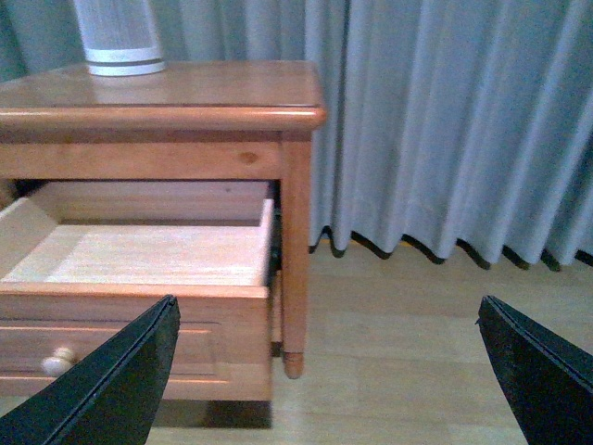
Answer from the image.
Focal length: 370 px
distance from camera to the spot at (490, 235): 96 cm
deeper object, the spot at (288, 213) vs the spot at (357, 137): the spot at (357, 137)
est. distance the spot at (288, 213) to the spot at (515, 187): 65 cm
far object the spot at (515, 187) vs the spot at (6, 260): the spot at (515, 187)
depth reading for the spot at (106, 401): 7 cm
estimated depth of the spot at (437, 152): 91 cm
